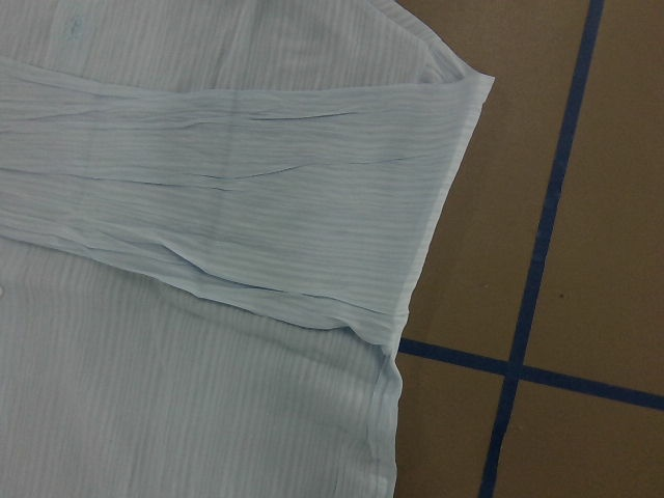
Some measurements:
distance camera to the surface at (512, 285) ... 32.9 cm
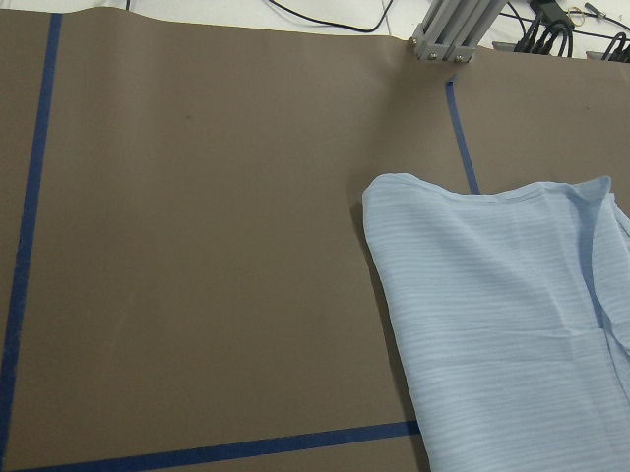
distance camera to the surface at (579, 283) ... 43.8 cm
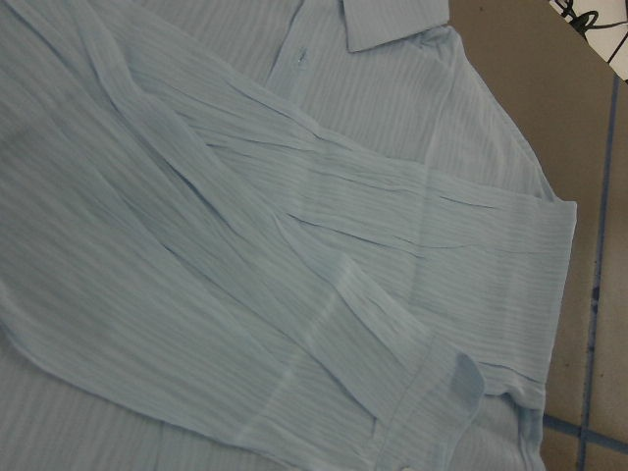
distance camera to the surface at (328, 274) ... 27.7 cm
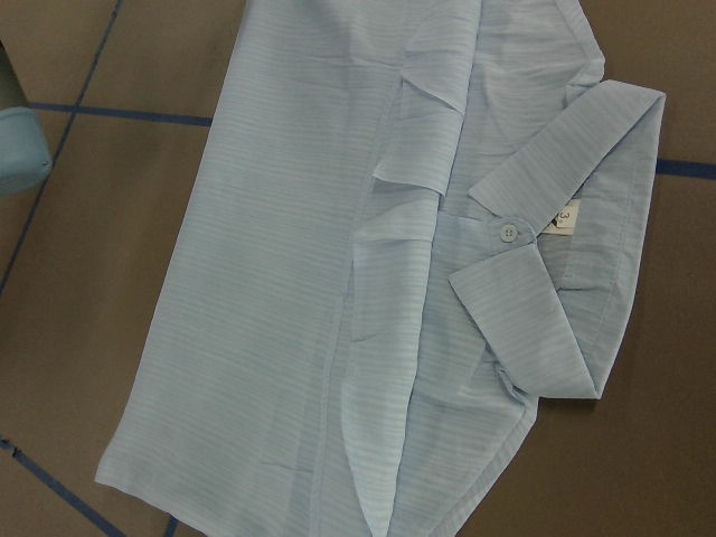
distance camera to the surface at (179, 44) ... 59.2 cm
